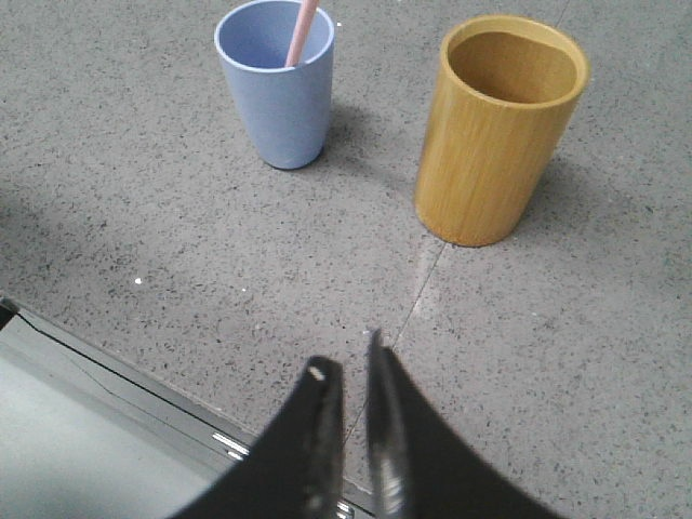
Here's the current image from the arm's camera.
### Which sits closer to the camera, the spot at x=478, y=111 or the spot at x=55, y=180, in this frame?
The spot at x=478, y=111

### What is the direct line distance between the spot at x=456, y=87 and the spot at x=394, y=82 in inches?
About 8.2 in

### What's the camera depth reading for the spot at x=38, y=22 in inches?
About 21.0 in

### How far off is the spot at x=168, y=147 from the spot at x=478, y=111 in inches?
About 10.5 in

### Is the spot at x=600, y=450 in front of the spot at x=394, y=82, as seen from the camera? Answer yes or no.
Yes

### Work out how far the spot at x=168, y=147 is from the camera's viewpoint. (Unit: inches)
About 17.3 in

